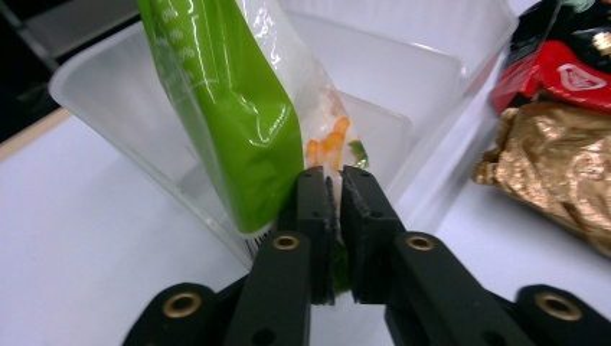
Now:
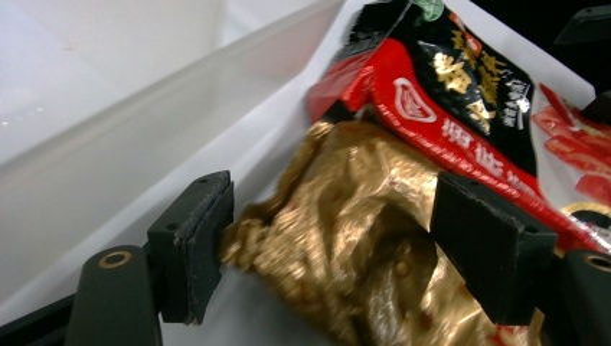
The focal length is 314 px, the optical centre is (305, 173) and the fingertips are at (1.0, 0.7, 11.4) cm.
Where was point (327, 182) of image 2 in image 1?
[525, 136]
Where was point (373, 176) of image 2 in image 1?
[557, 129]
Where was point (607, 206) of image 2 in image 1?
out of view
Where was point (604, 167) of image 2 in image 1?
out of view
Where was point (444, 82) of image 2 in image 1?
[609, 54]
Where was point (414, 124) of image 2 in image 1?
[584, 93]
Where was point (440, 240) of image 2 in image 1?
out of view
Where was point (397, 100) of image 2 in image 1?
[563, 81]
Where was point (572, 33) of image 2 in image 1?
out of view
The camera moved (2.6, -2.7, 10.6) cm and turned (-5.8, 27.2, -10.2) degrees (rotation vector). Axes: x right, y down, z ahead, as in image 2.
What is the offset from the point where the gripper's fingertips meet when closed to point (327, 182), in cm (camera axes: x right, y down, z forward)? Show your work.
Match in image 1: (525, 136)
Lens distortion: small
With the camera's turn undone = (525, 136) rotated by (5.8, -27.2, 10.2) degrees = (355, 134)
Disparity in y = 134 − 182 = -48 px
Pixels from centre = 134 − 173 = -39 px
Depth = (focal length × move down − pixels from centre × move ahead) / disparity = (314 × (-2.7) − (-39) × 10.6) / (-48) = (-847.8 − (-413.4)) / (-48) = -434.4 / (-48) = 9.0 cm
Right of the camera = (x − centre x) × depth / focal length = (327 − 305) × 9.0 / 314 = 0.6 cm
Down from the camera = (y − centre y) × depth / focal length = (182 − 173) × 9.0 / 314 = 0.3 cm
From the fingertips = (right, down, depth) − fingertips = (0.6, 0.3, 9.0) − (1.0, 0.7, 11.4) = (-0.4, -0.4, -2.4) cm
Would the fingertips close on that exact spot? maybe
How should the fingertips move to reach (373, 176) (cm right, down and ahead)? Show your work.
Match in image 1: (557, 129)
Lens distortion: small
With the camera's turn undone = (557, 129) rotated by (5.8, -27.2, 10.2) degrees = (376, 133)
Disparity in y = 133 − 176 = -43 px
Pixels from centre = 133 − 173 = -40 px
Depth = (focal length × move down − pixels from centre × move ahead) / disparity = (314 × (-2.7) − (-40) × 10.6) / (-43) = (-847.8 − (-424)) / (-43) = -423.8 / (-43) = 9.9 cm
Right of the camera = (x − centre x) × depth / focal length = (373 − 305) × 9.9 / 314 = 2.1 cm
Down from the camera = (y − centre y) × depth / focal length = (176 − 173) × 9.9 / 314 = 0.1 cm
From the fingertips = (right, down, depth) − fingertips = (2.1, 0.1, 9.9) − (1.0, 0.7, 11.4) = (1.1, -0.6, -1.5) cm
Would the fingertips close on that exact spot? maybe
